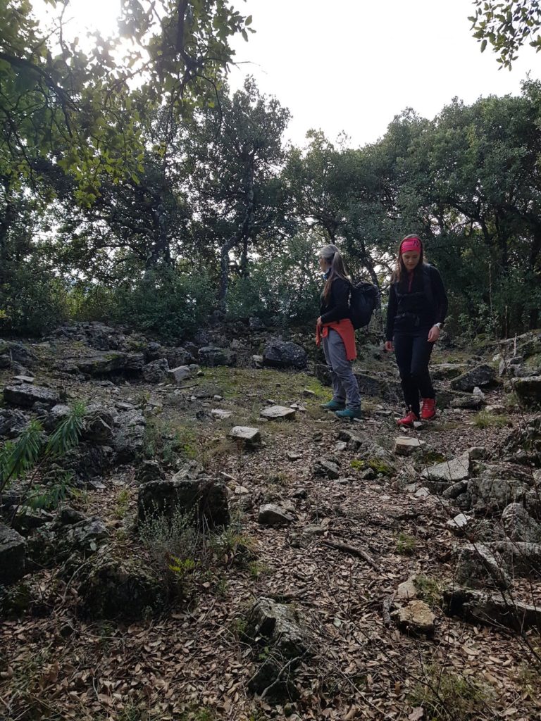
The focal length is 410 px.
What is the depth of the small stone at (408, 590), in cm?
216.6
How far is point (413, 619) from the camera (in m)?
1.94
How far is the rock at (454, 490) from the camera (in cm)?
315.2
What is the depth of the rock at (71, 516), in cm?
279.1
